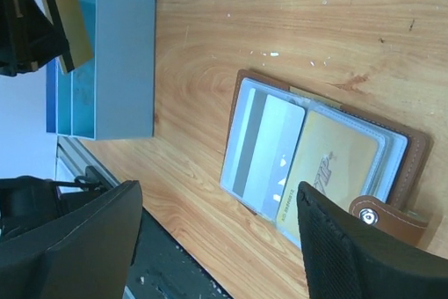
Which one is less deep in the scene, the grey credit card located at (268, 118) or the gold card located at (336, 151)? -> the gold card
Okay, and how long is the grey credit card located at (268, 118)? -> about 0.088 meters
